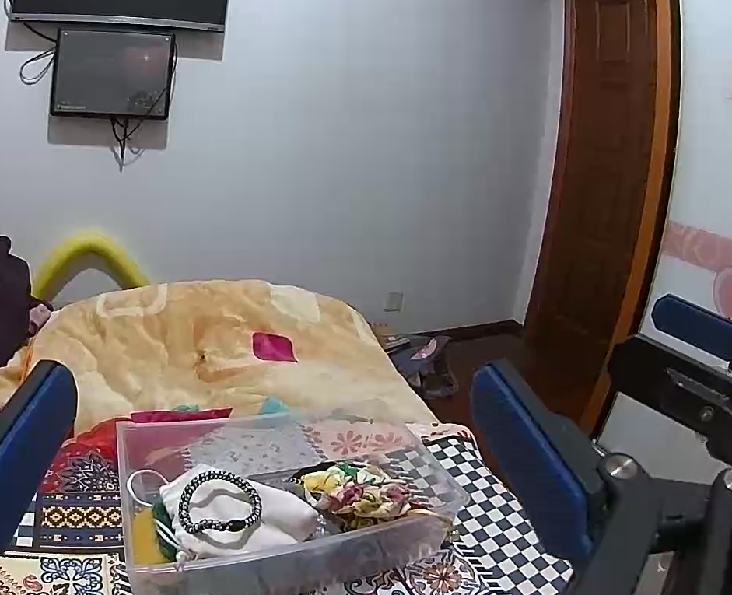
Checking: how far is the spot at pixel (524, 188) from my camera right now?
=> 2.390 m
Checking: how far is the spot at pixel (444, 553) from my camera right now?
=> 0.387 m
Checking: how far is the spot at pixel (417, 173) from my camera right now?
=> 2.010 m
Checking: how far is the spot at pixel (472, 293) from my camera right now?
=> 2.444 m
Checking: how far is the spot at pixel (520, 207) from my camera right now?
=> 2.417 m
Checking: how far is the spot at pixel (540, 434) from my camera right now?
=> 0.094 m
